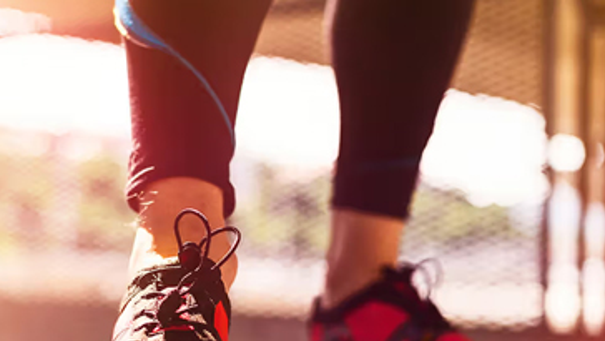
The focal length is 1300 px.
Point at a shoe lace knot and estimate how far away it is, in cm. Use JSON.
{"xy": [183, 295], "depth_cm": 81.4}
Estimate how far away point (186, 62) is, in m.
0.865
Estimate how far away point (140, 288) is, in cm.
84.0
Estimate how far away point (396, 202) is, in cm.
114.9
